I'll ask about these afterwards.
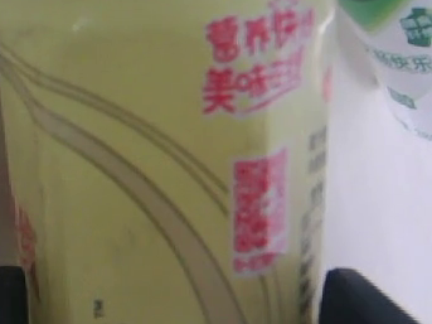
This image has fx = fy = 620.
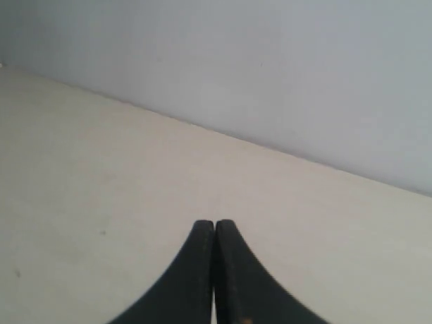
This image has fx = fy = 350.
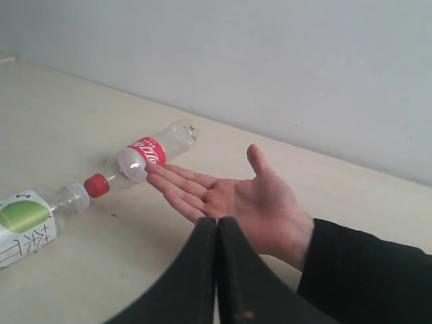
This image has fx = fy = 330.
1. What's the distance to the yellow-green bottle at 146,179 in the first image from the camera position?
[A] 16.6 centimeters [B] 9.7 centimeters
[B] 9.7 centimeters
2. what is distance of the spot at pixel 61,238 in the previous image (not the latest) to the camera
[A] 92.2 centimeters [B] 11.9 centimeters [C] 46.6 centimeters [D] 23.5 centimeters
[C] 46.6 centimeters
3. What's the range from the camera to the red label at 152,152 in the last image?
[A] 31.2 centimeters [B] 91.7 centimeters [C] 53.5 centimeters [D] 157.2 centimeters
[C] 53.5 centimeters
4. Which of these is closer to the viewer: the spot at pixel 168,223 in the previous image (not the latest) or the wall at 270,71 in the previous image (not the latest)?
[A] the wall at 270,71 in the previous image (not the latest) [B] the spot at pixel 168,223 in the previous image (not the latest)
[B] the spot at pixel 168,223 in the previous image (not the latest)
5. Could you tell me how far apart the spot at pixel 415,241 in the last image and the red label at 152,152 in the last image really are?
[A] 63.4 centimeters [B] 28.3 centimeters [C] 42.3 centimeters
[C] 42.3 centimeters
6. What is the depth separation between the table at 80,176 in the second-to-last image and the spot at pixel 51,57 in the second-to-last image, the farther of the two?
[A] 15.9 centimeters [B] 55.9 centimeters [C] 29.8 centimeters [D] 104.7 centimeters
[C] 29.8 centimeters
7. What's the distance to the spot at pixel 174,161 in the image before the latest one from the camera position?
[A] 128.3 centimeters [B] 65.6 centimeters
[B] 65.6 centimeters
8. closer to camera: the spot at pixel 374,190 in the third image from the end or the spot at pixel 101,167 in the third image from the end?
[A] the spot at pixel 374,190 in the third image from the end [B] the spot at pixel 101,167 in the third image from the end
[B] the spot at pixel 101,167 in the third image from the end
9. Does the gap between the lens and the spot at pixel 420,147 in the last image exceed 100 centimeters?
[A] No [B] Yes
[A] No
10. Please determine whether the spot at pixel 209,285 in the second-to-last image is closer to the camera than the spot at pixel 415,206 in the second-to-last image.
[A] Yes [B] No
[A] Yes
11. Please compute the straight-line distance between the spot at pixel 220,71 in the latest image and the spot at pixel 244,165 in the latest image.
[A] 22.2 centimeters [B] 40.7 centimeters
[A] 22.2 centimeters
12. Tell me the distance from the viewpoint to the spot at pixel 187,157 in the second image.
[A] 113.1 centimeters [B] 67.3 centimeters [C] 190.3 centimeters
[B] 67.3 centimeters
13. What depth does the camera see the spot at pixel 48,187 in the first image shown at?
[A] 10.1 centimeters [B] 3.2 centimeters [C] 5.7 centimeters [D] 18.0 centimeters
[A] 10.1 centimeters
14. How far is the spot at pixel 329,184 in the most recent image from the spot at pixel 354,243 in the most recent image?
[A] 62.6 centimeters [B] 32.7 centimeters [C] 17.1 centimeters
[B] 32.7 centimeters
